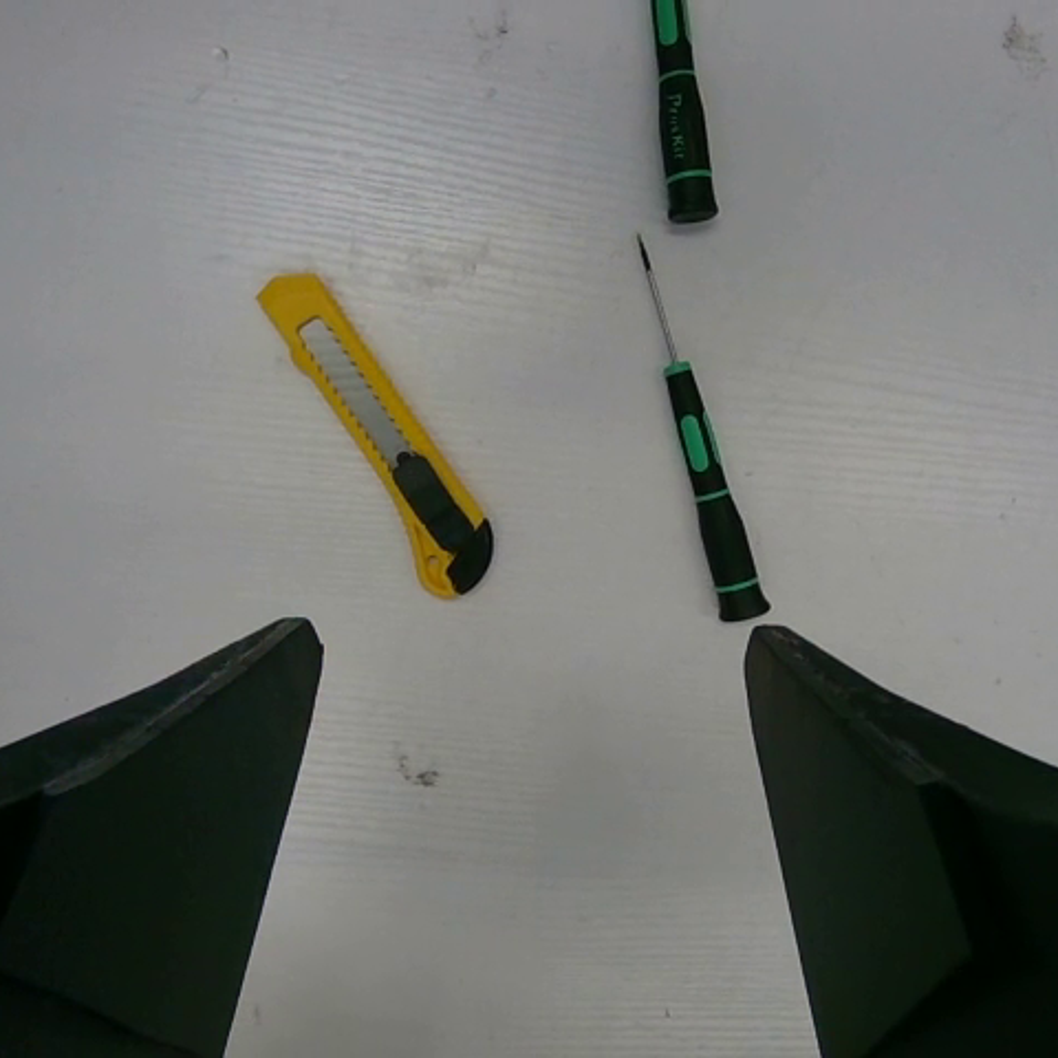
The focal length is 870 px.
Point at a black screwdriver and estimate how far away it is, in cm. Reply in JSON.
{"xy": [719, 523], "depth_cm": 31.6}
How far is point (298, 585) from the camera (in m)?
0.316
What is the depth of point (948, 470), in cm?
33.4
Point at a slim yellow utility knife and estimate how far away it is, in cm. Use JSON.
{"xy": [450, 534], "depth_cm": 30.9}
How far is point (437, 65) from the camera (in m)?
0.298
